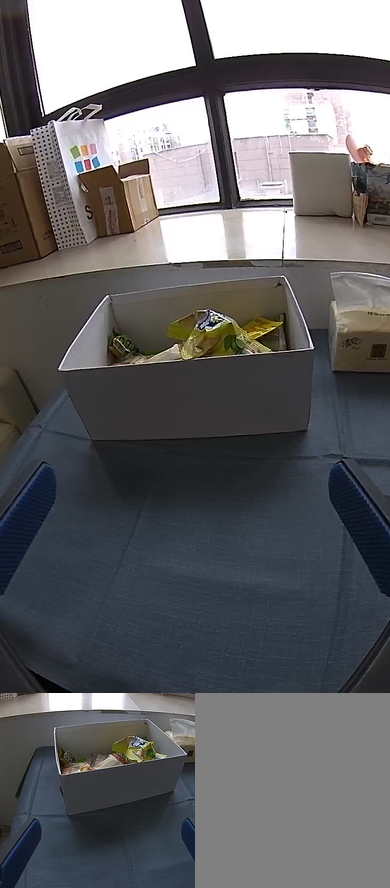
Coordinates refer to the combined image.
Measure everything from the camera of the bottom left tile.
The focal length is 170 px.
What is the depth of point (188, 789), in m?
0.450
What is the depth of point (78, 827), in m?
0.340
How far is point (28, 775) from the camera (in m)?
0.458
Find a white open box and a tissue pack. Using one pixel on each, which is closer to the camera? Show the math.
White open box: pixel (118, 784), depth: about 34.9 cm
Tissue pack: pixel (189, 741), depth: about 50.9 cm
Comparison: 34.9 < 50.9
Answer: white open box
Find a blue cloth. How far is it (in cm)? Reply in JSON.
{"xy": [116, 869], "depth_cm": 27.5}
